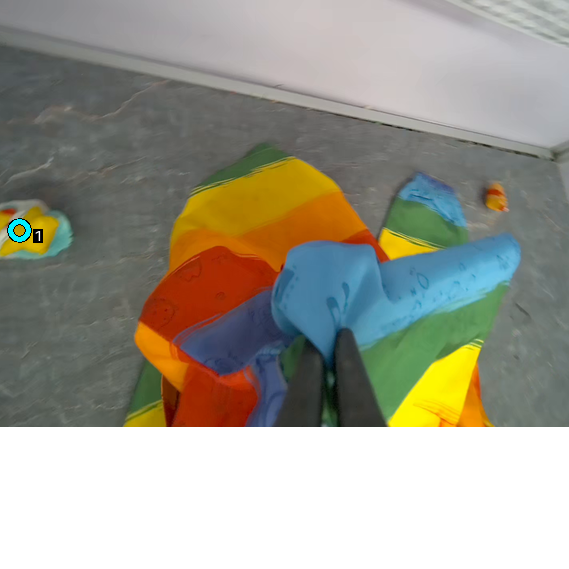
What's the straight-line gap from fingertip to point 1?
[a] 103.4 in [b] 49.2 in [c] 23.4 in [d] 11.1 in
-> [d]
